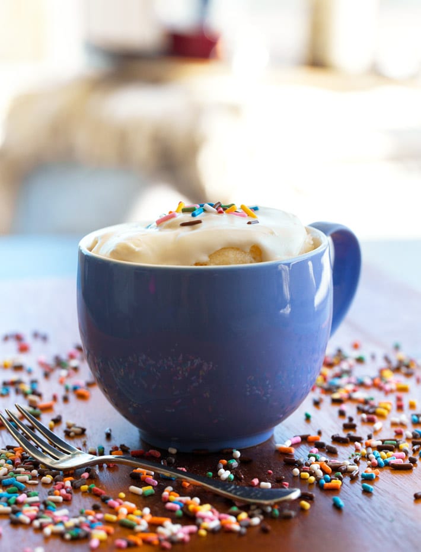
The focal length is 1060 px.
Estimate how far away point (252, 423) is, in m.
0.386
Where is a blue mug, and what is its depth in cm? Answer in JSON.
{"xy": [214, 338], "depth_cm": 37.2}
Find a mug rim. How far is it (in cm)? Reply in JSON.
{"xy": [200, 267], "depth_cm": 36.7}
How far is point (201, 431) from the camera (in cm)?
38.5
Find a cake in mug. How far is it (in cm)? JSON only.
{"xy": [207, 237], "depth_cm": 37.4}
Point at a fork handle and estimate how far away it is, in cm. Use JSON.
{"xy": [210, 483], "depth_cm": 35.8}
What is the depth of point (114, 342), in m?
0.382
